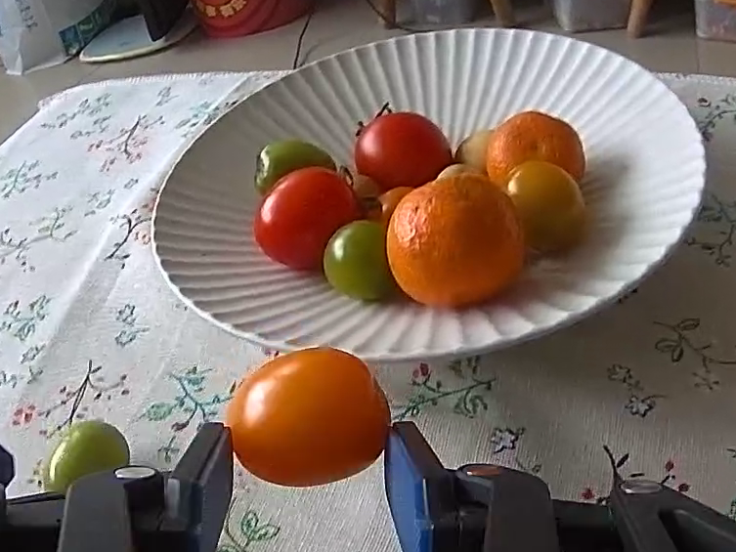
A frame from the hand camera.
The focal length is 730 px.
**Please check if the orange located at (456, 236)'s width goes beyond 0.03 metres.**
yes

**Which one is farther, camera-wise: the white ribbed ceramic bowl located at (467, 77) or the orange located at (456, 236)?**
white ribbed ceramic bowl

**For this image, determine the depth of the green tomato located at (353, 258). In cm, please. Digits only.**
23.7

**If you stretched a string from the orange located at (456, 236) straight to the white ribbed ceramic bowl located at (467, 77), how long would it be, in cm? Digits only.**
15.0

